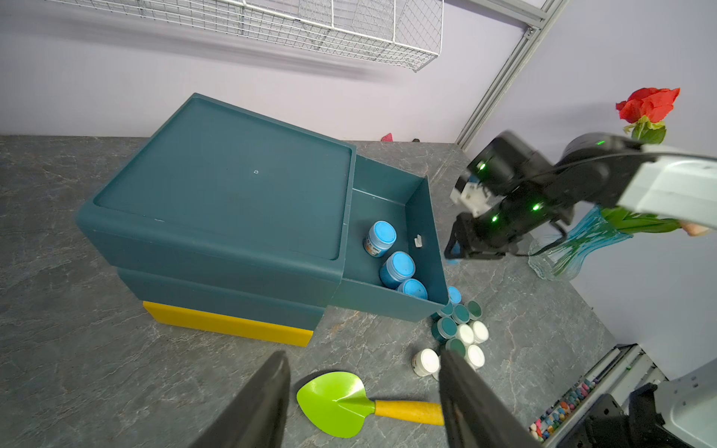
<question>Which is the more distant of the surface at <270, 251> and the surface at <385, 270>? Use a full sentence.</question>
<answer>Seen from the camera, of the surface at <270, 251> and the surface at <385, 270> the further one is the surface at <385, 270>.</answer>
<question>Could you check which is nearer to the camera, the surface at <483, 127> or the surface at <292, 173>? Use a full sentence.</question>
<answer>When the surface at <483, 127> and the surface at <292, 173> are compared by distance to the camera, the closer is the surface at <292, 173>.</answer>
<question>Can you tell how far the surface at <145, 350> is from the camera? Use a full sentence.</question>
<answer>In camera coordinates, the surface at <145, 350> has a depth of 0.321 m.</answer>
<question>Looking at this photo, would you say the surface at <89, 82> is nearer to the camera than the surface at <200, 389>? Return a boolean.</question>
<answer>False</answer>
